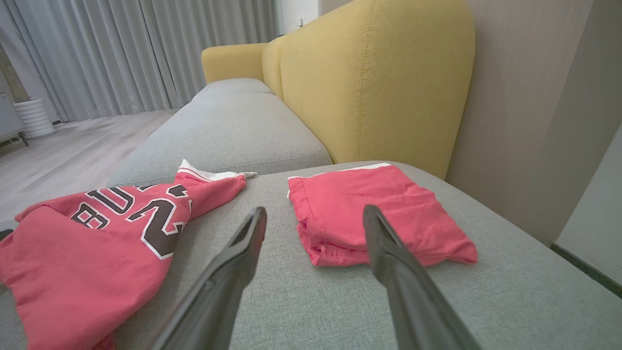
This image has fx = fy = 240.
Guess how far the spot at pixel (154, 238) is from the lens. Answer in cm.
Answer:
20.4
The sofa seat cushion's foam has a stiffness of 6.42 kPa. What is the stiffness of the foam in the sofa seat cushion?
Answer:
The foam's stiffness is given as 6.42 kPa.
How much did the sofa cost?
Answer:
The photo doesn't show what the sofa cost, so I can't tell.
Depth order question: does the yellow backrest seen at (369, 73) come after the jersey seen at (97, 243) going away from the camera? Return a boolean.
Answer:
True
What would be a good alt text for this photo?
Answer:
Two dark gripper fingers reach over a sofa with red clothing lying on its seat.
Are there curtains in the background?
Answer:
Yes, there are grey curtains hanging in the background.
